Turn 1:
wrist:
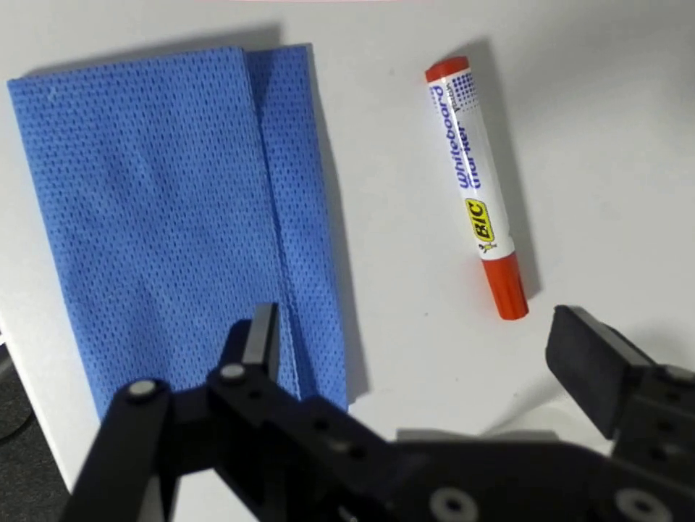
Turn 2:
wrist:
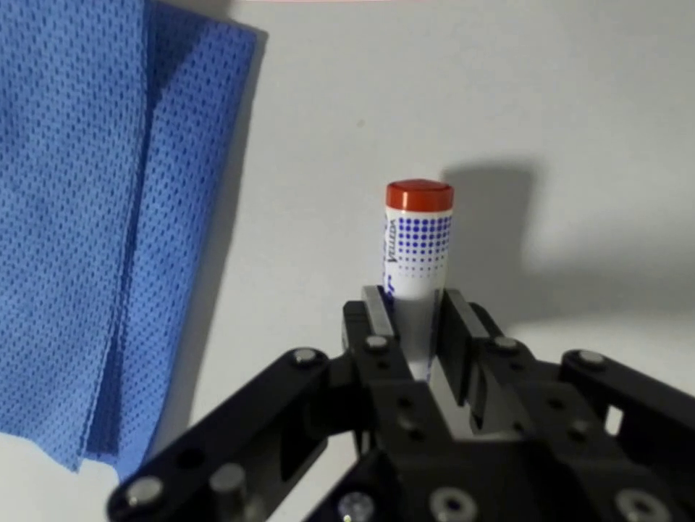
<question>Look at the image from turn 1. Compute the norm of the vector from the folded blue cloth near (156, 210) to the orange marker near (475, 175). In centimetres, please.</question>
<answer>15.4 cm.</answer>
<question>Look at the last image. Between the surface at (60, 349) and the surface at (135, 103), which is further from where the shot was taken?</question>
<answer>The surface at (60, 349).</answer>
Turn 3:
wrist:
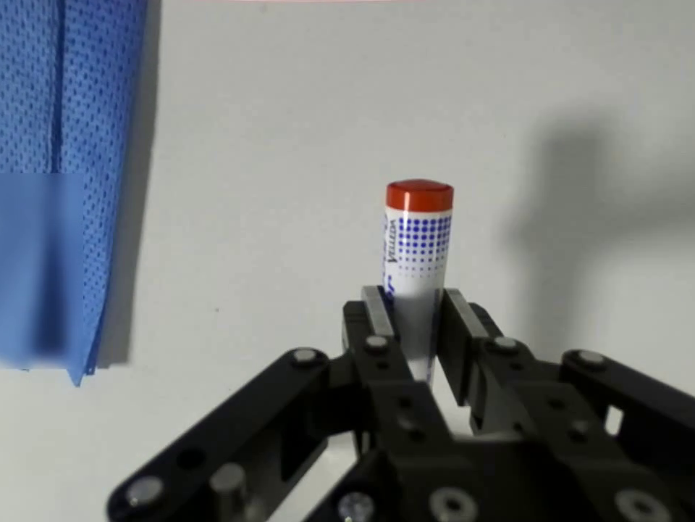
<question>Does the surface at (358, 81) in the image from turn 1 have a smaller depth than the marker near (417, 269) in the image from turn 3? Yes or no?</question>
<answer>No.</answer>
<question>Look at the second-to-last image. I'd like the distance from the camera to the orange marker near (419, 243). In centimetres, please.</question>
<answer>15.5 cm.</answer>
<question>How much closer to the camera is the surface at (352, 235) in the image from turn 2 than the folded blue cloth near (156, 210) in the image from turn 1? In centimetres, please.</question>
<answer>6.3 cm.</answer>
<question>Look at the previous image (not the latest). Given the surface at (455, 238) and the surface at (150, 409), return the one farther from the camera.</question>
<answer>The surface at (150, 409).</answer>
